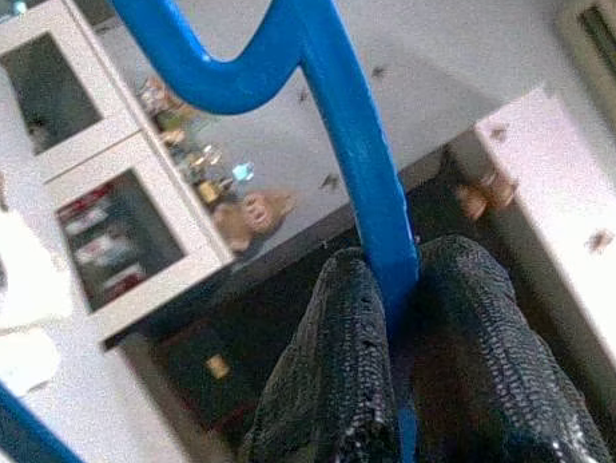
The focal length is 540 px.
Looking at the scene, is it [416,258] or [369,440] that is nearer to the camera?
[369,440]

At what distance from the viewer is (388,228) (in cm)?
8.3

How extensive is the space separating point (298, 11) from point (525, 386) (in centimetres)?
5.9

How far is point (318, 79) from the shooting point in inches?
3.11

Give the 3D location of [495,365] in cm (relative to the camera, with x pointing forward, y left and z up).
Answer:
(6.0, -2.1, -1.5)

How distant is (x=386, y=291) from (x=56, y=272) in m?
0.429

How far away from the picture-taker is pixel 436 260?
0.275 ft

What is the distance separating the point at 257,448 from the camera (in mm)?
68

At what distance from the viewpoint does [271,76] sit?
7.8 cm

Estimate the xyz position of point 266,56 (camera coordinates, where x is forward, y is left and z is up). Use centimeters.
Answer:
(7.8, 0.6, 2.5)

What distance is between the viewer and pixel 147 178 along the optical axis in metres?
1.334

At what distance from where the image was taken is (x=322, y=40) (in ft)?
0.255

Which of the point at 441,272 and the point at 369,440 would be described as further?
the point at 441,272

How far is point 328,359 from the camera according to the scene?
6.6cm

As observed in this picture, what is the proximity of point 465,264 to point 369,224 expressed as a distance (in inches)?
0.63

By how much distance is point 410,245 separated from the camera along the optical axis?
0.274ft

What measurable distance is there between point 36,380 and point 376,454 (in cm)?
55.5

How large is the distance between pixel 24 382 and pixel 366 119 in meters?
0.528

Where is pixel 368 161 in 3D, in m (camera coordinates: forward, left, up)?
(0.082, -0.009, 0.011)

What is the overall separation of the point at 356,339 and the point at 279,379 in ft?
0.044
